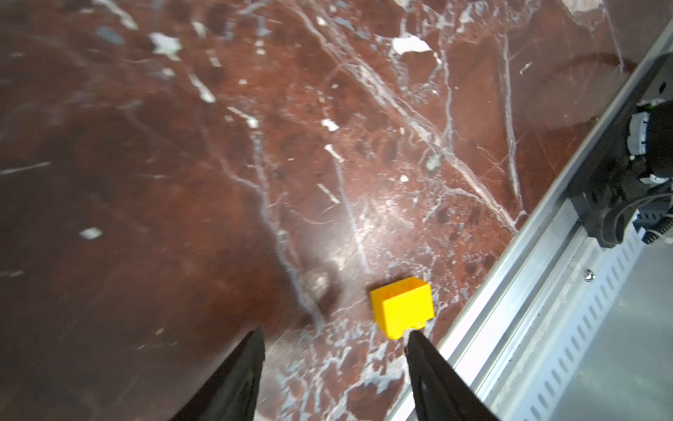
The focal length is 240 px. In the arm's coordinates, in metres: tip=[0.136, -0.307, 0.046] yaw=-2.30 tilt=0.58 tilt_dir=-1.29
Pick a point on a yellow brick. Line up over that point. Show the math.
Yellow brick: at (402, 309)
Going straight down, the gripper lands at: (310, 309)
Offset right in the picture: about 0.047 m
Offset up in the picture: about -0.001 m
Picture right, in the arm's axes = (cos(yaw), sin(yaw)) = (cos(-2.30), sin(-2.30)) = (-0.666, -0.746)
Picture up, in the arm's axes = (-sin(yaw), cos(yaw)) = (0.746, -0.666)
Move = offset right * picture right + offset up * picture up = 0.047 * (-0.666, -0.746) + (-0.001) * (0.746, -0.666) = (-0.032, -0.034) m
Goal = tip + move = (0.136, -0.307) + (-0.032, -0.034) = (0.104, -0.341) m
Distance to move = sqrt((-0.032)^2 + (-0.034)^2) = 0.047 m
Lined up before moving (within 0.02 m)? 0.047 >= 0.02, so no
